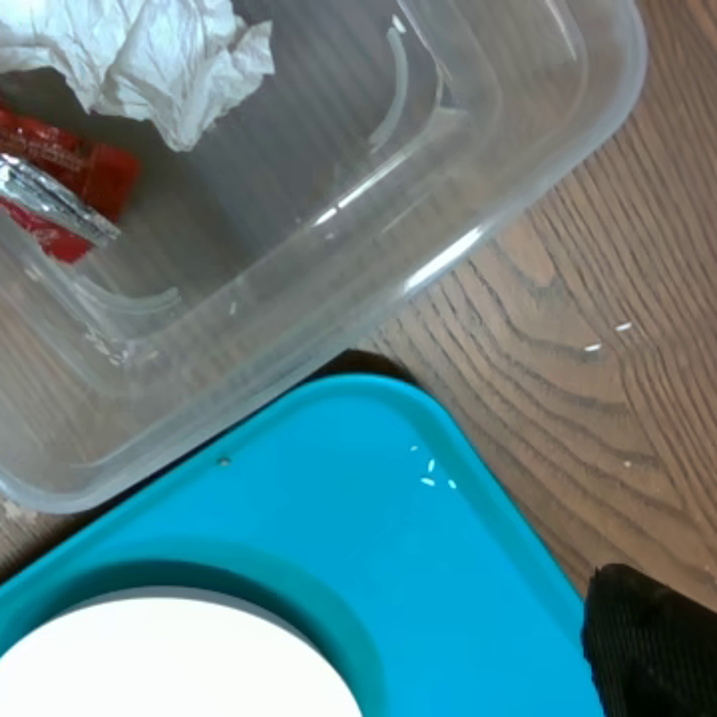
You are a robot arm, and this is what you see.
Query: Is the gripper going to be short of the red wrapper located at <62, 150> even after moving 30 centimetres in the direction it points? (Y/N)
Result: N
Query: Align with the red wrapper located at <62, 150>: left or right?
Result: left
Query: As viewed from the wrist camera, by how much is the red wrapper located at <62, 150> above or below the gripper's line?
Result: 4.1 centimetres up
